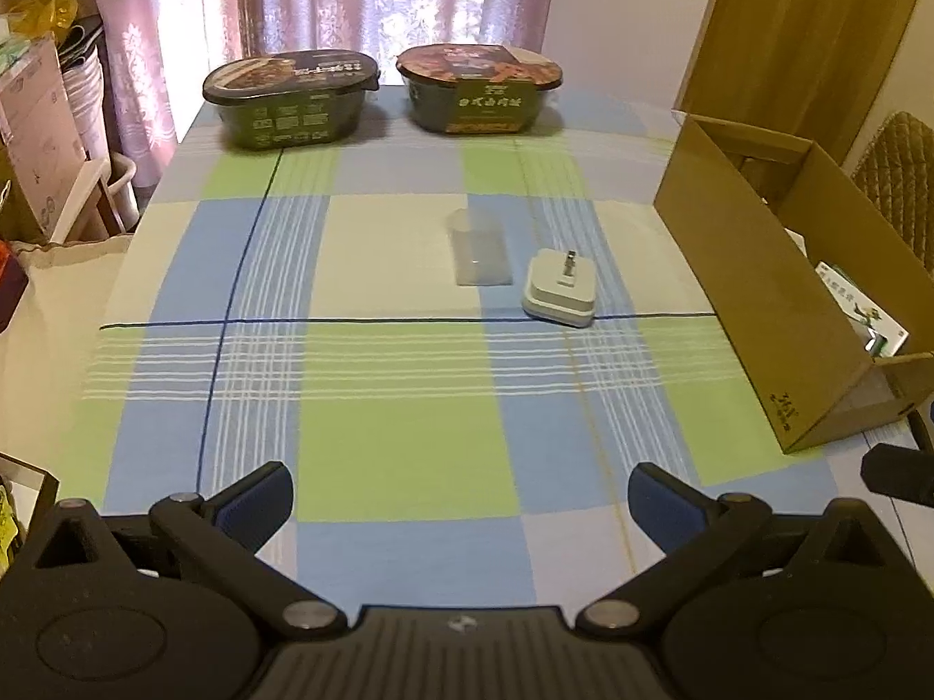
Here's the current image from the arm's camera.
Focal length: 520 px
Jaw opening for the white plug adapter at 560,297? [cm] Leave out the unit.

6.2

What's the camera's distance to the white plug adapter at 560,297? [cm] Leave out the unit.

42.6

